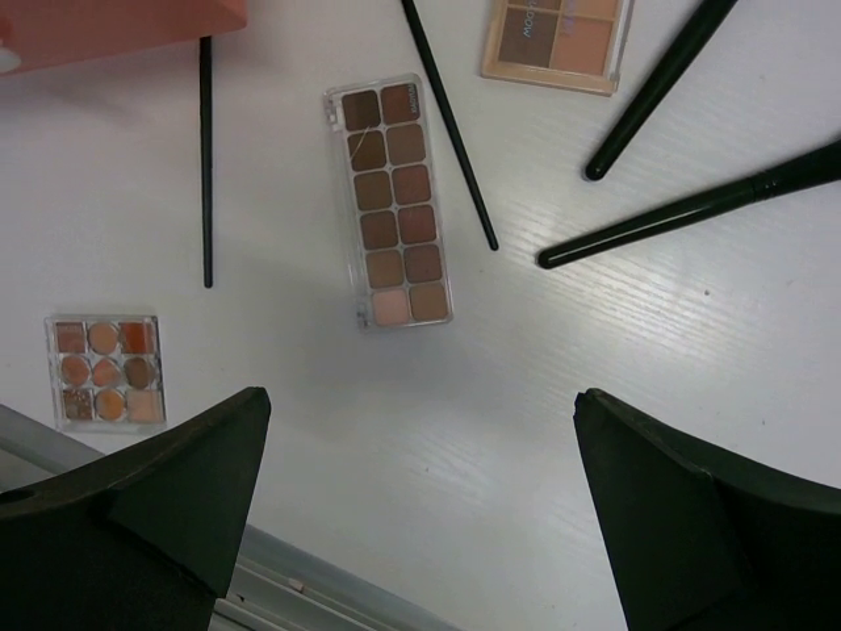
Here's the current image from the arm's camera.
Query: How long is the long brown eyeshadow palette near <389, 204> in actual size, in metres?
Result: I'd put the long brown eyeshadow palette near <389, 204> at 0.13 m.
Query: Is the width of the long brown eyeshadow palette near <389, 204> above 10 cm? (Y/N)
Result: N
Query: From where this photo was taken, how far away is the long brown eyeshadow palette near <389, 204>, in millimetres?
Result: Maybe 276 mm.
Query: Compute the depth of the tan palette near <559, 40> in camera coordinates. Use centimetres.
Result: Roughly 26 cm.
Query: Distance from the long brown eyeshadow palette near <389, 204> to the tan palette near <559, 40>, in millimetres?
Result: approx 118 mm
